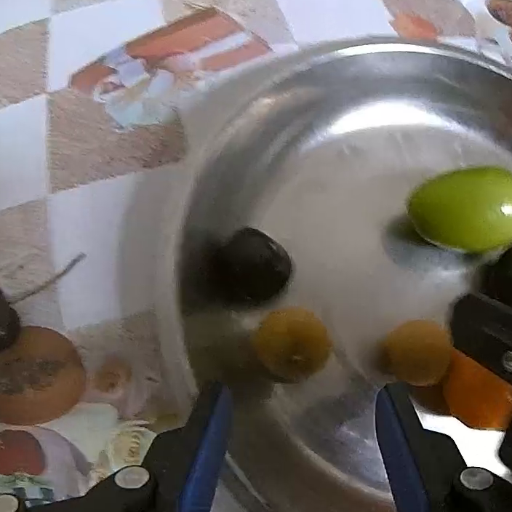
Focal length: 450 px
Is pulling the brown fruit near <292, 342> to the left in the photo a way to move it away from the green fruit near <474, 208>?
(a) yes
(b) no
=> a
A scanner reads this picture one horizontal line at a time, beginning with the bottom line. Which of the brown fruit near <292, 342> or the green fruit near <474, 208> does it reach first?
(a) the green fruit
(b) the brown fruit
=> b
Tap the green fruit near <474, 208> on its side nearest the brown fruit near <292, 342>. Does it scoot right or left as the camera sees it?
(a) left
(b) right
=> b
